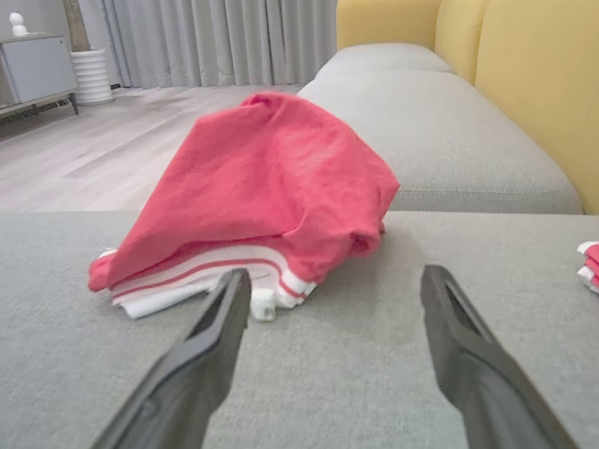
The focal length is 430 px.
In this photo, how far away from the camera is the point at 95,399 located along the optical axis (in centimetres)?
22.4

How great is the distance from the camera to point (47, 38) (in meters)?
2.604

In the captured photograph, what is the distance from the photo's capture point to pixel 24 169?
1894mm

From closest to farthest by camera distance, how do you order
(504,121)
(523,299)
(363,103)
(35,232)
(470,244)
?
(523,299), (470,244), (35,232), (504,121), (363,103)

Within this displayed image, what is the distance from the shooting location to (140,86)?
3830mm

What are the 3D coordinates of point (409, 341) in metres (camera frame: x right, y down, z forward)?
(0.065, 0.069, 0.244)

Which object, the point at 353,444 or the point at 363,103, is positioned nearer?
the point at 353,444

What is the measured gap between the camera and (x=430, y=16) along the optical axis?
8.005ft

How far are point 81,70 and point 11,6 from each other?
50.7 centimetres

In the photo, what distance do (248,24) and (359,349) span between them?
3.646m

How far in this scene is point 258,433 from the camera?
0.198m

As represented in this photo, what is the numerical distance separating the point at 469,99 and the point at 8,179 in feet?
5.803

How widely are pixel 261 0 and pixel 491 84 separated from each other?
2681mm

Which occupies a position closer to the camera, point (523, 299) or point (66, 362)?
point (66, 362)

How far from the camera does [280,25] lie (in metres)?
3.426

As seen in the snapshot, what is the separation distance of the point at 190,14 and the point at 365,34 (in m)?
1.624

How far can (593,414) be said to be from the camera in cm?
19.3

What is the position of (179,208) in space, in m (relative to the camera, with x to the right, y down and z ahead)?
(-0.075, -0.010, 0.278)

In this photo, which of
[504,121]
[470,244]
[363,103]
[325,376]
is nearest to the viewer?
[325,376]

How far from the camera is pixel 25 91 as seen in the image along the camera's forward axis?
2.477m

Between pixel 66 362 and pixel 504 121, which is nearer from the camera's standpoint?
pixel 66 362

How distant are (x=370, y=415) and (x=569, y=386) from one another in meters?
0.107

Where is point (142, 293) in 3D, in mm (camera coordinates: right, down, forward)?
(-105, 47, 293)
